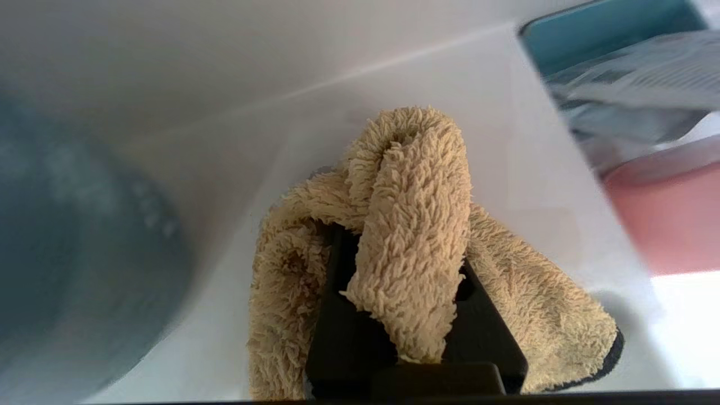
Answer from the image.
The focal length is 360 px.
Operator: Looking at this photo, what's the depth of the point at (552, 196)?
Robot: ~0.132 metres
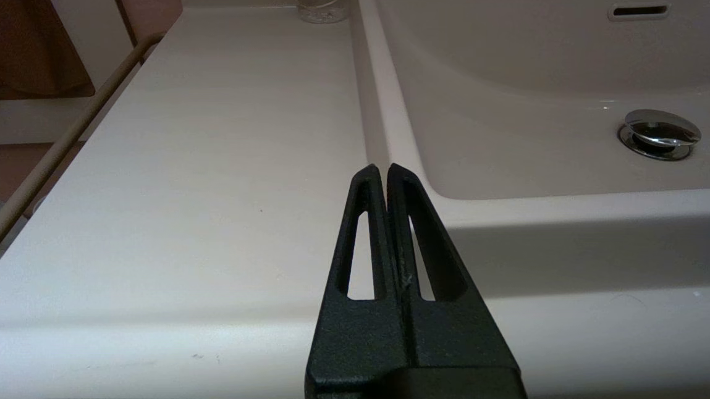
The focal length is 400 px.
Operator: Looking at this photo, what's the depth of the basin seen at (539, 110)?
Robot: ~0.485 metres
